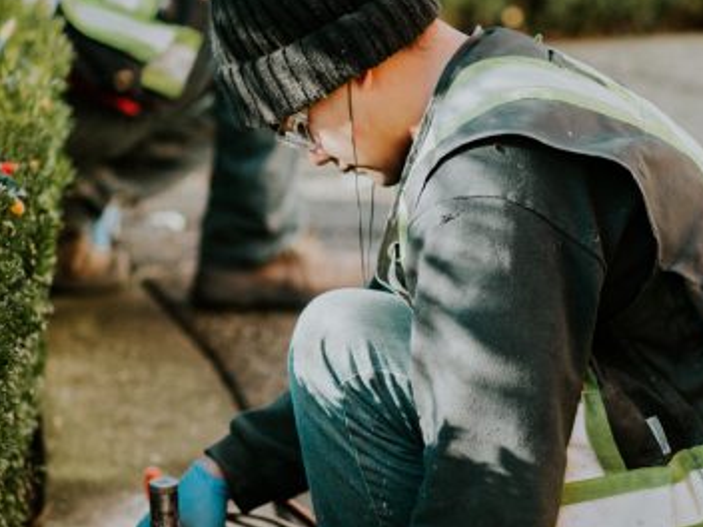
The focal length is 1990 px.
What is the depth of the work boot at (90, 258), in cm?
589.1
